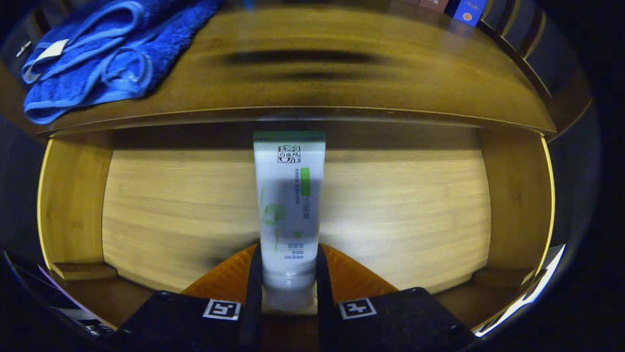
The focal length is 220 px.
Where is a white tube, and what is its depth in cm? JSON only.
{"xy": [289, 202], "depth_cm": 10.7}
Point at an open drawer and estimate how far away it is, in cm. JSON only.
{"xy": [180, 209], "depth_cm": 20.0}
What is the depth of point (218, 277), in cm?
8.8
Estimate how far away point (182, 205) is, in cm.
20.1
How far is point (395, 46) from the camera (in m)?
0.105
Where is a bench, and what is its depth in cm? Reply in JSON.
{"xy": [325, 77], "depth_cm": 9.4}
